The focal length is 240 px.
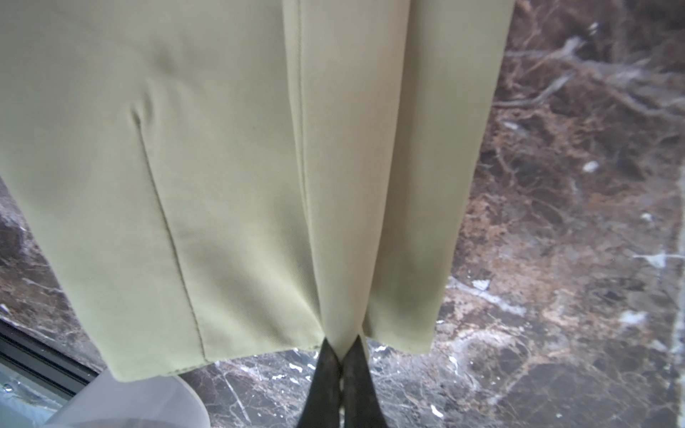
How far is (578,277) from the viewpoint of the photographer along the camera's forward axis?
0.102 m

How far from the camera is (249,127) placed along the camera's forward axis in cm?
8.6

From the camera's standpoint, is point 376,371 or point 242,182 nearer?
point 242,182

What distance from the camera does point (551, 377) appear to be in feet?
0.395

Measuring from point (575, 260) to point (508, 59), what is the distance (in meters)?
0.081

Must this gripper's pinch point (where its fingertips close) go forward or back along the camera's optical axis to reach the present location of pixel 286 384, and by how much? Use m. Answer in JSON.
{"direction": "forward", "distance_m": 0.066}

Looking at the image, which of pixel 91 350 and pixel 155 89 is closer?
pixel 155 89

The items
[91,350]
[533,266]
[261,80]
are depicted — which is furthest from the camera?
[91,350]

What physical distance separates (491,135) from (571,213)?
0.044 metres

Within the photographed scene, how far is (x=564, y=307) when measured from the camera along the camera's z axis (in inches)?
4.23

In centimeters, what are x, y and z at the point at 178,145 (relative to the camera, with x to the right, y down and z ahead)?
(-6.0, -2.3, 8.8)

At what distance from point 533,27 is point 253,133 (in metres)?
0.100

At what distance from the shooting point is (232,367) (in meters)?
0.165

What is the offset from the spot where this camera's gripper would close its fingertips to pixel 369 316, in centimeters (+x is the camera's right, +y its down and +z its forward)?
(1.4, -0.3, 2.4)

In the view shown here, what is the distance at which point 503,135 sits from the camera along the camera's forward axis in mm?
90

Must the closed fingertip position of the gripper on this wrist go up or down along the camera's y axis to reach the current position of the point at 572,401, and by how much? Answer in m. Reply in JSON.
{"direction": "down", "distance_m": 0.040}

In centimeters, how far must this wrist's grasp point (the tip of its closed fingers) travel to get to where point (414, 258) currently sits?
4.7

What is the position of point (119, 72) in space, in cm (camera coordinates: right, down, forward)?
(-7.9, -4.6, 8.5)

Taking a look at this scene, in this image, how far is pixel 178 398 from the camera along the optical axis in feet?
0.578

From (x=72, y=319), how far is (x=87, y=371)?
5.8 centimetres

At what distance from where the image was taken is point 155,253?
0.098 meters

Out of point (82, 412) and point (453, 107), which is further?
point (82, 412)

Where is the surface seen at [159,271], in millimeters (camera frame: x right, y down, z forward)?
(-79, 24, 103)

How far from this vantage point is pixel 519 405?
0.130 meters

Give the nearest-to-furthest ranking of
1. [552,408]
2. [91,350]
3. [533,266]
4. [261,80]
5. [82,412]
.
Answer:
1. [261,80]
2. [533,266]
3. [552,408]
4. [82,412]
5. [91,350]

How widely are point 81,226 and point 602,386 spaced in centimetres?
24.4

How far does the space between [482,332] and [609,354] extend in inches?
2.16
